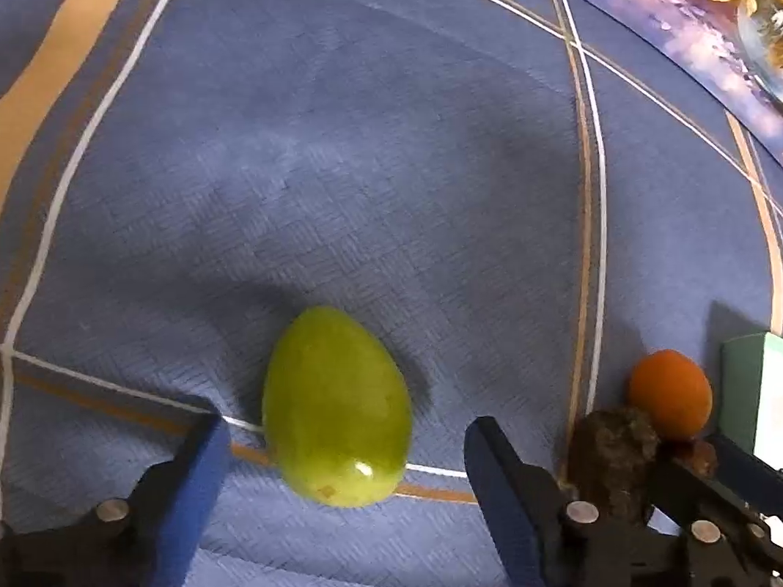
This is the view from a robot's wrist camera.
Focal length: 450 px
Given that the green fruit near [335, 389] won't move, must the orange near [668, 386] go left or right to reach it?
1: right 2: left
2
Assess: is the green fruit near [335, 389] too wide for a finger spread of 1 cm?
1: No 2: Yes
2
